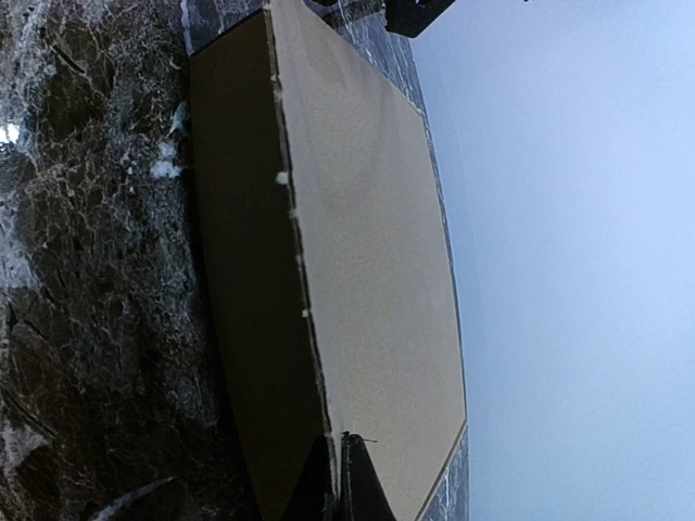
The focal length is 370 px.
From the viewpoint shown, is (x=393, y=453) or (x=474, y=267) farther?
(x=474, y=267)

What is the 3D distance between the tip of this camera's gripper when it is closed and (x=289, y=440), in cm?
3.3

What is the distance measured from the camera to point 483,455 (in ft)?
1.873

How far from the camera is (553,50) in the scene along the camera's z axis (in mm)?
515

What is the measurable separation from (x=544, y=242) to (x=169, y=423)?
583 mm

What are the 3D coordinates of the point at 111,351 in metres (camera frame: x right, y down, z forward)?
(-0.078, 0.031, 0.109)

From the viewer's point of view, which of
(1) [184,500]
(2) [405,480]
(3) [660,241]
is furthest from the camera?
(3) [660,241]

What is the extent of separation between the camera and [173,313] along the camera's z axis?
0.444 feet

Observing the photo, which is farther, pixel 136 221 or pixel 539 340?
pixel 539 340

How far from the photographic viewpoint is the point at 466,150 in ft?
1.962

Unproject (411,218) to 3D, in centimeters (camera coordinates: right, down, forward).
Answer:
(4.0, -2.3, 19.8)

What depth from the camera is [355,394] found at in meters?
0.118

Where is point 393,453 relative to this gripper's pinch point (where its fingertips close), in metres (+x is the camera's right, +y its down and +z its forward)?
(0.023, 0.028, 0.047)

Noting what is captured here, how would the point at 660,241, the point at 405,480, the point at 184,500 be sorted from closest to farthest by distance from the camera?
the point at 184,500, the point at 405,480, the point at 660,241

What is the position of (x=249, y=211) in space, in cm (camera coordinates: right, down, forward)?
(-3.0, -1.7, 12.4)

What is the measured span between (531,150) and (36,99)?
63.9 cm

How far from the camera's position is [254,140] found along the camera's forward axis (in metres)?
0.120

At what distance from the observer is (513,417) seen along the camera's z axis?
552 mm

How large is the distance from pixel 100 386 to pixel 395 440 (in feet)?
0.383

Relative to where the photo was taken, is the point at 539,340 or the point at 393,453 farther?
the point at 539,340

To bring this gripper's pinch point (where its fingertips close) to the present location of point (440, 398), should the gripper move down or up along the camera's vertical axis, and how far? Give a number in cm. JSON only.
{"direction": "down", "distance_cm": 2.9}

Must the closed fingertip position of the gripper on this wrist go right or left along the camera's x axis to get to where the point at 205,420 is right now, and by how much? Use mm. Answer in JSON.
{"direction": "left", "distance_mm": 55}

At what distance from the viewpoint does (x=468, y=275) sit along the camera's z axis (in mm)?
597

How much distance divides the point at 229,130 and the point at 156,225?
0.046m

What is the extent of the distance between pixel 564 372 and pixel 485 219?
29.0cm

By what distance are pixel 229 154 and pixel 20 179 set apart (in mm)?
76

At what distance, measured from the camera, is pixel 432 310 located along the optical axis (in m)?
0.207
